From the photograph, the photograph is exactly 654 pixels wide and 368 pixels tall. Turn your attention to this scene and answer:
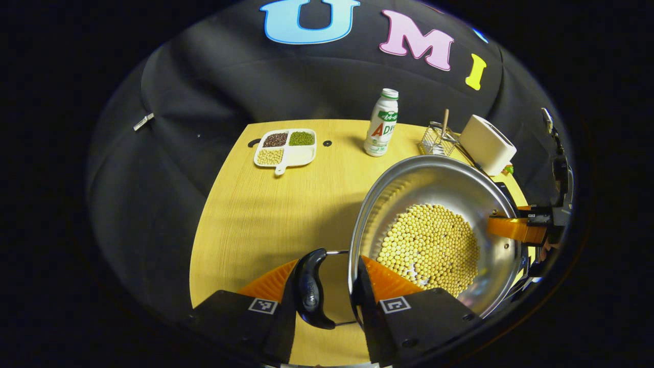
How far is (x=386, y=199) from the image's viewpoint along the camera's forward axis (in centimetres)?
18.2

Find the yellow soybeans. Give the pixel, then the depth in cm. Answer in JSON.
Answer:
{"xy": [429, 248], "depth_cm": 18.1}

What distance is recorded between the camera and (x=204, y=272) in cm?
20.5

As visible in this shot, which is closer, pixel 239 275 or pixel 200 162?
pixel 239 275

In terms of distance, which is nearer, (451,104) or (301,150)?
(301,150)

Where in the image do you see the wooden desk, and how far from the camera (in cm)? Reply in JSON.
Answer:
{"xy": [265, 204], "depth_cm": 31.9}

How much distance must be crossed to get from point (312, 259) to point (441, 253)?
0.191 meters

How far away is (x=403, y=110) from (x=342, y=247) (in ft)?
2.174

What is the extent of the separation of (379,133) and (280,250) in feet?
1.173

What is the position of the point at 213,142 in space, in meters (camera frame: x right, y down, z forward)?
(-0.494, -0.215, 0.561)

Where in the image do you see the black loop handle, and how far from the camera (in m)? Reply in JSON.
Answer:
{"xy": [310, 288], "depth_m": 0.089}

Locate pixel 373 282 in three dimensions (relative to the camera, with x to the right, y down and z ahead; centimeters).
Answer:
(3.1, 7.3, 8.8)

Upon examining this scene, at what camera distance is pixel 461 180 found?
0.191 meters

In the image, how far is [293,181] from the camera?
36.3 centimetres

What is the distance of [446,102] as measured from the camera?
0.527 metres

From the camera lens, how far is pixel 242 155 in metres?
0.414

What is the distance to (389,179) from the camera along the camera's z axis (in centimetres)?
16.3

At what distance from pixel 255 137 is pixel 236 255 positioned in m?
0.407

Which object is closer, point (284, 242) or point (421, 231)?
point (421, 231)

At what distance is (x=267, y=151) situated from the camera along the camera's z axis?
0.404 m

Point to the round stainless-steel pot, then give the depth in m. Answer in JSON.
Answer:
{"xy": [435, 194], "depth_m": 0.216}
